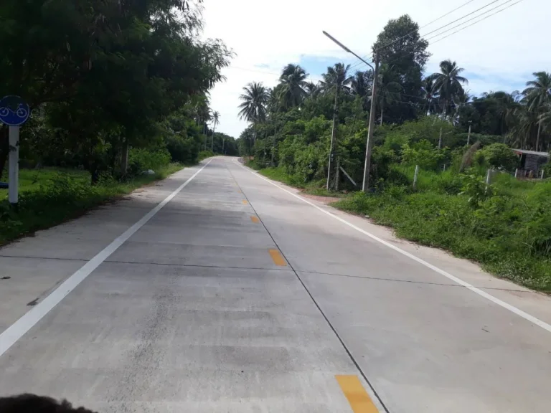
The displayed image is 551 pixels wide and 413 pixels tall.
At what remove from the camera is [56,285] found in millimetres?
6113

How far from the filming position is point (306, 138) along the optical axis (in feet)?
138

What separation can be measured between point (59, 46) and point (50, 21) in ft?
2.30

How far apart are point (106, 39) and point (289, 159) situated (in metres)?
33.1

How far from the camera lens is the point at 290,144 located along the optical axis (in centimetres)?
4675

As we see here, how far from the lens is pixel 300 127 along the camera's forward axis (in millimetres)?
53750

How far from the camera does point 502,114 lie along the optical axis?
76.4 metres

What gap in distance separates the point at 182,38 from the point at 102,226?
6.91 metres

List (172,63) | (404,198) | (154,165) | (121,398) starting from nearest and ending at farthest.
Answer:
1. (121,398)
2. (172,63)
3. (404,198)
4. (154,165)

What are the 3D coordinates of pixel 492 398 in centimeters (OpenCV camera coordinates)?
(181, 160, 404)

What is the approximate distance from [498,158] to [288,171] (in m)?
16.7

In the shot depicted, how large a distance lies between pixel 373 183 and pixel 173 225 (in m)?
16.5

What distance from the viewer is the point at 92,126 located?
14000 mm

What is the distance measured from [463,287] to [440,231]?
5.23 meters

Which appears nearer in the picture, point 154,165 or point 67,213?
point 67,213

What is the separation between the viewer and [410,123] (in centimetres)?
5503

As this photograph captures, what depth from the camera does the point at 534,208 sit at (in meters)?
12.8

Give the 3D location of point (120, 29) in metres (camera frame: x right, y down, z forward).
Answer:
(-3.55, -4.06, 11.08)

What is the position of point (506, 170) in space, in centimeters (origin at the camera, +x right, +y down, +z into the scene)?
(1781, -279, 3728)

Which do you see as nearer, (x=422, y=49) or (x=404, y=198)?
(x=404, y=198)

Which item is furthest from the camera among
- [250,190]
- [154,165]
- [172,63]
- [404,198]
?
[154,165]

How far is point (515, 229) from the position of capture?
458 inches

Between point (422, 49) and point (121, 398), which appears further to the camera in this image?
point (422, 49)
